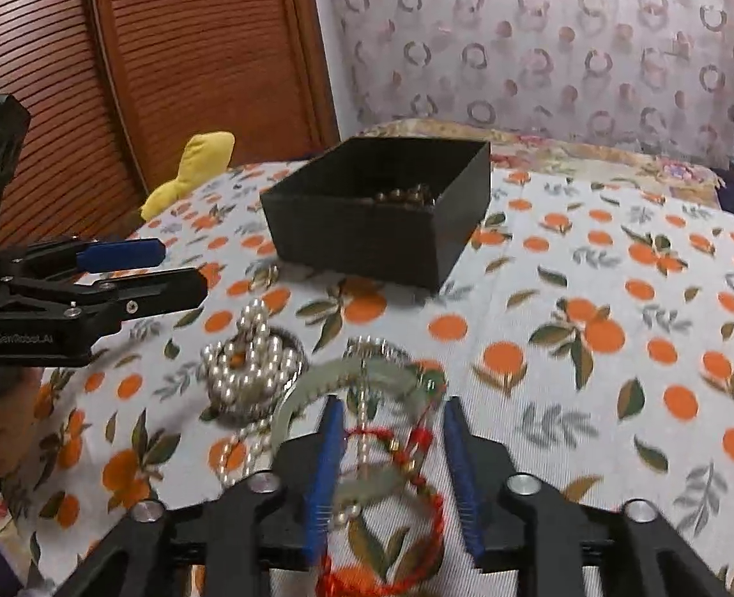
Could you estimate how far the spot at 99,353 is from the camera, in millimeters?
253
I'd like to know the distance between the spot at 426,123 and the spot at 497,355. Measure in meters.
1.421
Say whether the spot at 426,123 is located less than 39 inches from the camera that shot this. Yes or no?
No.
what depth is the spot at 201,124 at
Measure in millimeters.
936
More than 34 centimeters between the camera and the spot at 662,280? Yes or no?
No.
